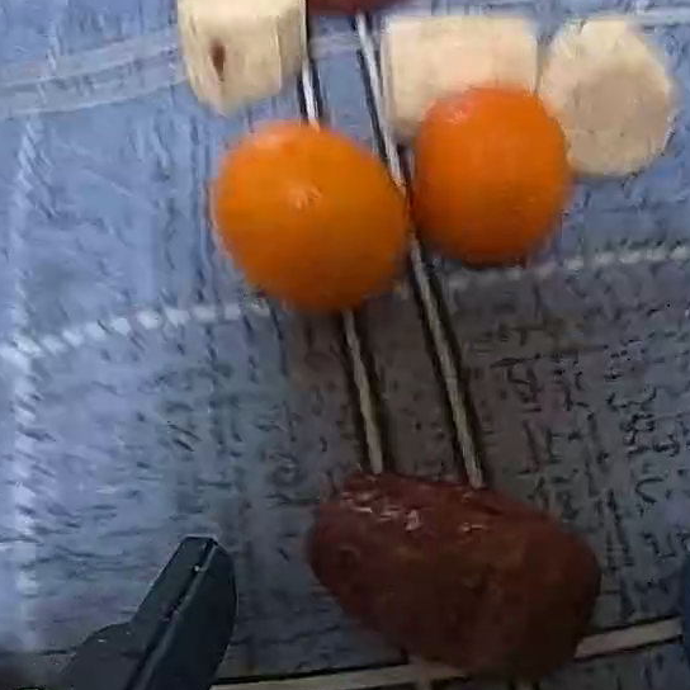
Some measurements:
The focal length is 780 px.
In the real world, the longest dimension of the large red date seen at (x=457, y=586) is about 4.4 cm.
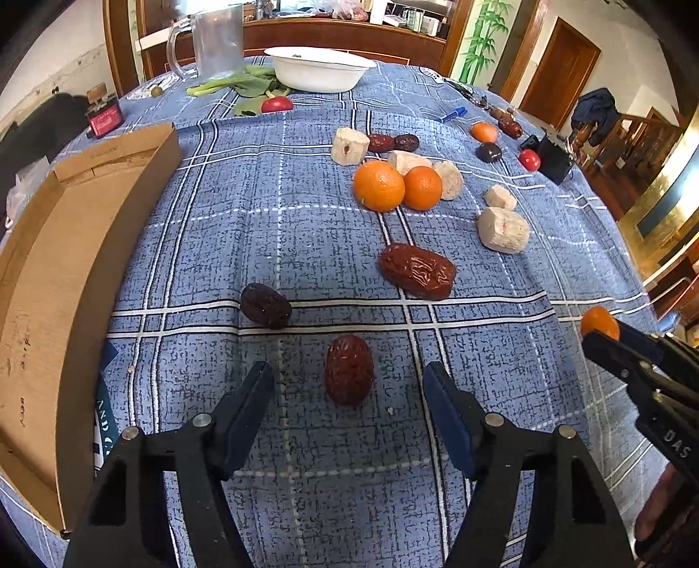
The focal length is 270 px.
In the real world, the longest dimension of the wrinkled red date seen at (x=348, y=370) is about 3.3 cm.
